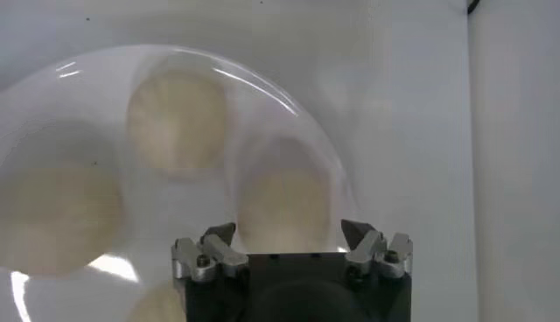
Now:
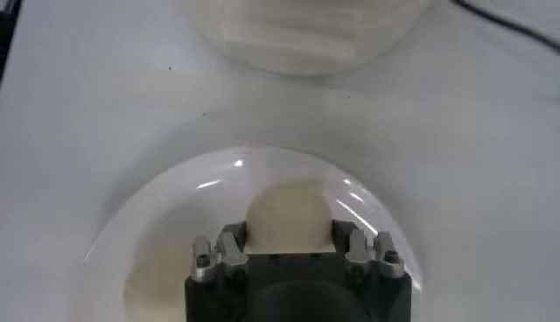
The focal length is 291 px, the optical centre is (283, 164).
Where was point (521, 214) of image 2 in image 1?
[446, 119]
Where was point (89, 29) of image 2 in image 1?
out of view
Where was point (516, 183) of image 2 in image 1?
[440, 89]
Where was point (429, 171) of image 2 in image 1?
[357, 79]
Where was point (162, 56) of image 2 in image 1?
out of view
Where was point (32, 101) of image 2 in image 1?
out of view
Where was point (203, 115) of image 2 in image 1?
[91, 17]
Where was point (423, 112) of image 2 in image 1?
[347, 19]
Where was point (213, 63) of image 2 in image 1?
out of view
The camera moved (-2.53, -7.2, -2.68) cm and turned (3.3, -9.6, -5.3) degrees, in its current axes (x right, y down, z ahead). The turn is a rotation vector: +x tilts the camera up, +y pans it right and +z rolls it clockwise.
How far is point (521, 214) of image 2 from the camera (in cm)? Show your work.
Match in image 1: (446, 119)
Lens distortion: small
Corrected for the turn = (446, 119) rotated by (-3.3, 9.6, 5.3) degrees = (519, 151)
Parallax in y = 151 − 214 = -63 px
Pixels from centre = 151 − 164 = -13 px
Depth = (focal length × move down − pixels from centre × move ahead) ÷ parallax = (291 × (-7.2) − (-13) × (-2.68)) ÷ (-63) = (-2095.2 − 34.84) ÷ (-63) = -2130.04 ÷ (-63) = 33.8 cm
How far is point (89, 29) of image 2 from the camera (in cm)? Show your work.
Match in image 1: out of view, so can't triangulate
Estimated depth ≈ 30.0 cm
